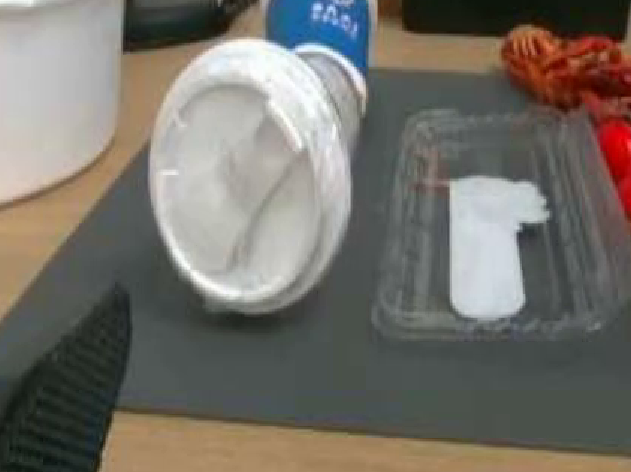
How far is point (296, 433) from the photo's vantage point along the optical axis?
26.9 centimetres

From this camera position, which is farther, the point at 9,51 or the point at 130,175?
the point at 130,175

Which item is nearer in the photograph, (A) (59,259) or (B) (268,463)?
(B) (268,463)

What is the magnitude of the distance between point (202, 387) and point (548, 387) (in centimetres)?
13.6

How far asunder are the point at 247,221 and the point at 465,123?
8.45 inches

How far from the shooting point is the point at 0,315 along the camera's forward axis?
334mm

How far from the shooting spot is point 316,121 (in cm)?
29.2

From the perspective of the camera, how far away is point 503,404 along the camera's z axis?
0.278m

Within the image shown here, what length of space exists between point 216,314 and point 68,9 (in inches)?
6.25

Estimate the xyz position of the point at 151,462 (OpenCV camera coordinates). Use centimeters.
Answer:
(-5.6, 5.9, 26.0)

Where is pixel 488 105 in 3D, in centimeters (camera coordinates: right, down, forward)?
(13.2, -7.5, 55.0)

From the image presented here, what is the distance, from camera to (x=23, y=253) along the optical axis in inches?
14.86

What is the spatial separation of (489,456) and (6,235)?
26.9 centimetres

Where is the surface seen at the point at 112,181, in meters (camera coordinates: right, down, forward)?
(-0.120, -0.025, 0.444)

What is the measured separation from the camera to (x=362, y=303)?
1.099ft

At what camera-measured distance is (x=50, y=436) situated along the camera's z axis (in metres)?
0.096

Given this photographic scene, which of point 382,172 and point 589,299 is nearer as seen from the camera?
point 589,299

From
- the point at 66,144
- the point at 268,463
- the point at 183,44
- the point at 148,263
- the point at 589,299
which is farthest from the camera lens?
the point at 183,44

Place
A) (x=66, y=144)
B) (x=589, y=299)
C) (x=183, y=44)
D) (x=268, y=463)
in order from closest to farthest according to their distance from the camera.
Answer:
(x=268, y=463), (x=589, y=299), (x=66, y=144), (x=183, y=44)

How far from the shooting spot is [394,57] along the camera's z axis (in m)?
0.662

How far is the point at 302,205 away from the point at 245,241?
0.028 m

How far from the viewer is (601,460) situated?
9.98 inches

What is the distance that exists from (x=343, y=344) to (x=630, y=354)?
0.397ft
